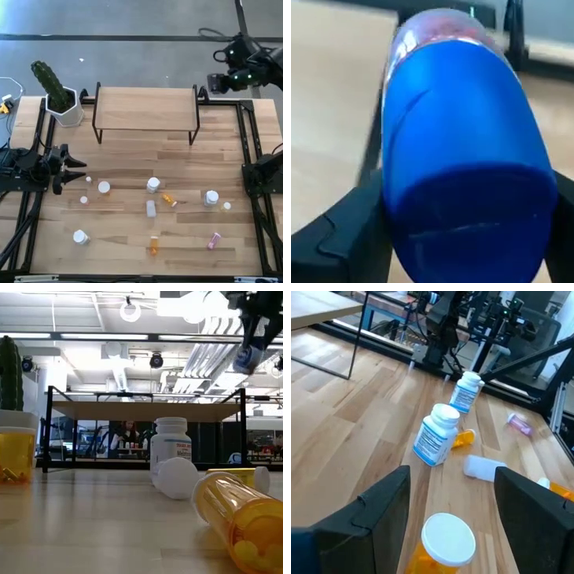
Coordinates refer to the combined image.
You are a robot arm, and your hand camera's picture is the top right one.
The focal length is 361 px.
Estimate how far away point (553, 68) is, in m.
0.400
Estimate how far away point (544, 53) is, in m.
0.402
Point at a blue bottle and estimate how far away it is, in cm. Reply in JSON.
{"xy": [464, 176], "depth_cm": 7.6}
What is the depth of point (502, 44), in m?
0.419
